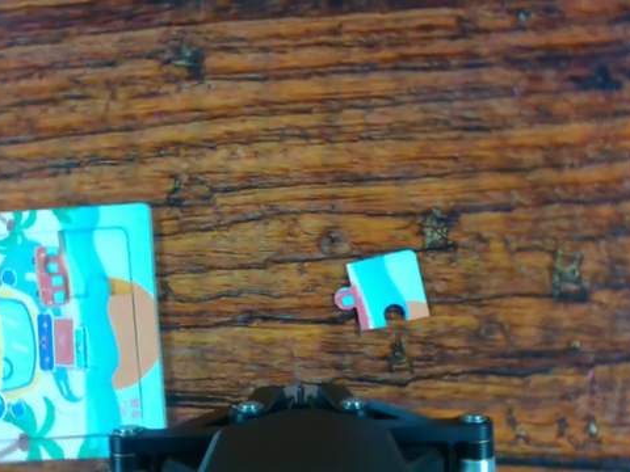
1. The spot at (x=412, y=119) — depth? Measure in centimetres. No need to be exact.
35 centimetres
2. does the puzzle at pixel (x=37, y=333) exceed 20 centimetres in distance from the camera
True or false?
True
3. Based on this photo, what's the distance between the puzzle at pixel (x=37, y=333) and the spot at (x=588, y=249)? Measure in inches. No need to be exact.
13 inches
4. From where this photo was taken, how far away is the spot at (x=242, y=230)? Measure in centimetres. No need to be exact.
35 centimetres
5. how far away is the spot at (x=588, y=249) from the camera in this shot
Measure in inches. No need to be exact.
14 inches
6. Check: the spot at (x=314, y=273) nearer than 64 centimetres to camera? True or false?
True
